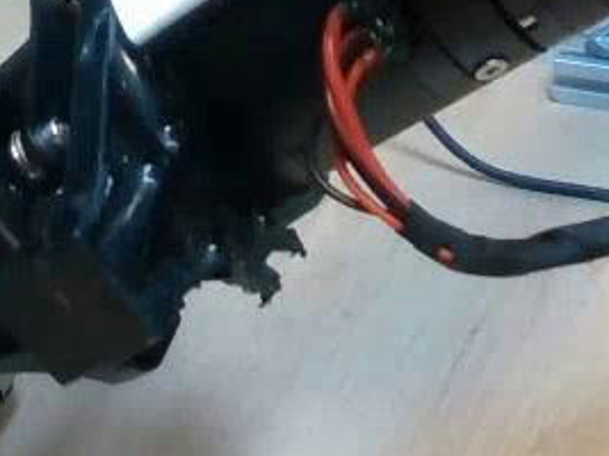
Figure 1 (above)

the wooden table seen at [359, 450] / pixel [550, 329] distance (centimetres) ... 9.3
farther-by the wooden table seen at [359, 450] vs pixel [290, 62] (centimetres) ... 19.8
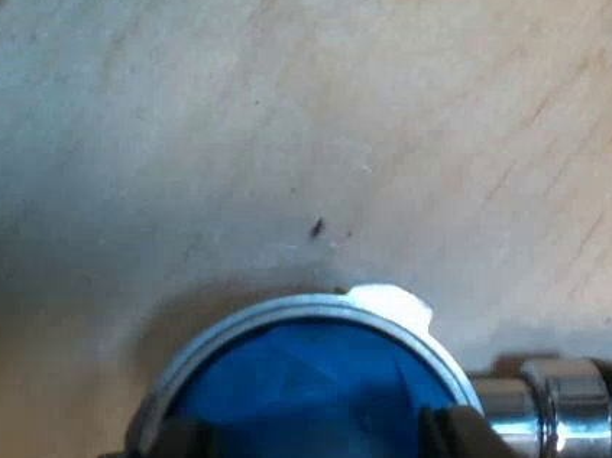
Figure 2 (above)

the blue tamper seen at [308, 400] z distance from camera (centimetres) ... 12.7
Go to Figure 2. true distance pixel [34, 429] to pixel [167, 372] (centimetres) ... 4.8
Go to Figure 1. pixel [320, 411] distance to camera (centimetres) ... 44.5
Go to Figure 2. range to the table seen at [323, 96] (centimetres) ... 18.9
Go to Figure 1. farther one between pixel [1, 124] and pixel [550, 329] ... pixel [550, 329]
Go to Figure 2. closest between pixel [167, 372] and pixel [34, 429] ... pixel [167, 372]
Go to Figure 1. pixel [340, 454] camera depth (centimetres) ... 42.8
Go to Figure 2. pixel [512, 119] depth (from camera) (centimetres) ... 19.6
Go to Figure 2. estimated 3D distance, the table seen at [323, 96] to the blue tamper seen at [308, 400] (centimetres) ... 8.2
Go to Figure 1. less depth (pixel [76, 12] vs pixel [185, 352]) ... pixel [76, 12]
